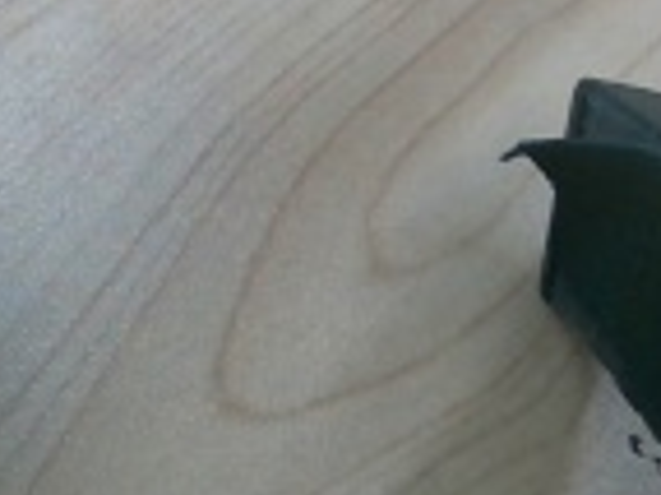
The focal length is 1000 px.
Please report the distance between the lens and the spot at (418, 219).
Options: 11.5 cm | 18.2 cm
11.5 cm
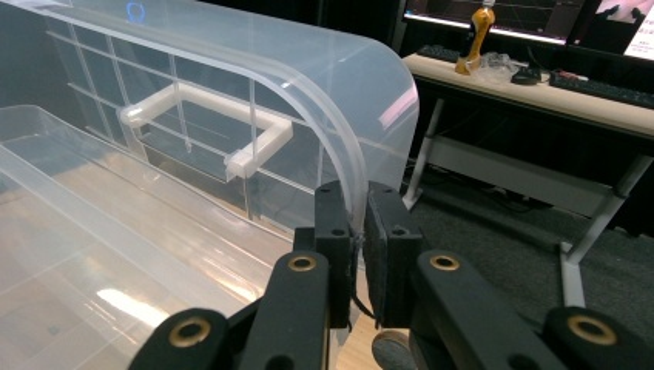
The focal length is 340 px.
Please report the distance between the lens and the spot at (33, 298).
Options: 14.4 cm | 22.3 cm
22.3 cm
